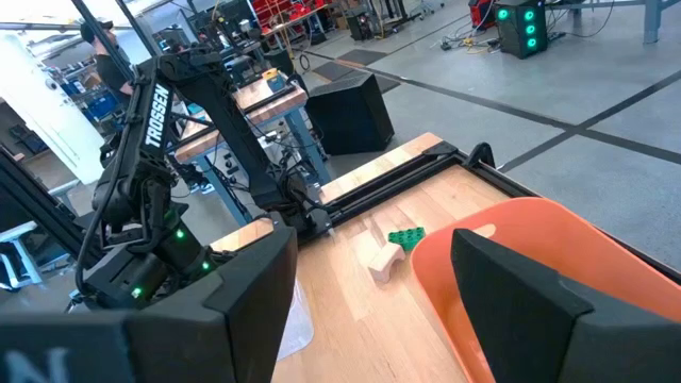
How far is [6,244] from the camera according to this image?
1919 millimetres

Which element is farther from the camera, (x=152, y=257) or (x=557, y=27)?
(x=557, y=27)

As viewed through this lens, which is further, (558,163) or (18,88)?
(18,88)

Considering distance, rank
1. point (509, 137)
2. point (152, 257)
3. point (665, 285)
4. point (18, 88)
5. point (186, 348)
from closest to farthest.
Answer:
point (186, 348) < point (665, 285) < point (152, 257) < point (509, 137) < point (18, 88)

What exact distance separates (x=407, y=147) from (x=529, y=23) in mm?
2977

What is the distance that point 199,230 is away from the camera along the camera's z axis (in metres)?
2.544

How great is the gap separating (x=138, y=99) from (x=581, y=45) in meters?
3.539

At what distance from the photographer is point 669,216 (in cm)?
133.0

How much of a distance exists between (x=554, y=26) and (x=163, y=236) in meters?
4.115

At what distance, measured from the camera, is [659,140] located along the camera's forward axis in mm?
1676

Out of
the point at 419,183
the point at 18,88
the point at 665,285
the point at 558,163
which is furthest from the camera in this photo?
the point at 18,88

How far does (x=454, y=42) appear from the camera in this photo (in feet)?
13.449

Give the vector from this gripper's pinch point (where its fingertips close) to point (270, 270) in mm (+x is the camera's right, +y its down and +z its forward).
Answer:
(-27, 1, -26)

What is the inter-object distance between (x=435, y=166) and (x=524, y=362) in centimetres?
67.1

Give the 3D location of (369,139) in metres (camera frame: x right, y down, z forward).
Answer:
(0.234, -0.376, 2.597)

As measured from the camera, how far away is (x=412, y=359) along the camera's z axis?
0.424 metres

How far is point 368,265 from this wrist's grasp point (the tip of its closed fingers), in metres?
0.451

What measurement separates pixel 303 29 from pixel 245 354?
257.63 inches

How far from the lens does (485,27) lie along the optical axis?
407.4 centimetres

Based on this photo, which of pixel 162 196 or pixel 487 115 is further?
pixel 487 115

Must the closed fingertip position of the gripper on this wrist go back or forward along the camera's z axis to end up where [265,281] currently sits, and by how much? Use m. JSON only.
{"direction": "back", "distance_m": 0.030}

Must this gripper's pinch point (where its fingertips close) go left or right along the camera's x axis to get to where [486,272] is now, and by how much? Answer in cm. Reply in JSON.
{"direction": "right", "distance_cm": 2.7}

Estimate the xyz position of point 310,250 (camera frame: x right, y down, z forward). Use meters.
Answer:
(-0.057, 0.120, 0.678)

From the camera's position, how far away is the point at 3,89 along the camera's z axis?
3.752 metres

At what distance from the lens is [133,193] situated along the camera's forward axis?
37.4cm

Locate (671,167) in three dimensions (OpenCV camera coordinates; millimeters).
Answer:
(1492, -98, 1517)

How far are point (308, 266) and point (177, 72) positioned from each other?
38.9cm
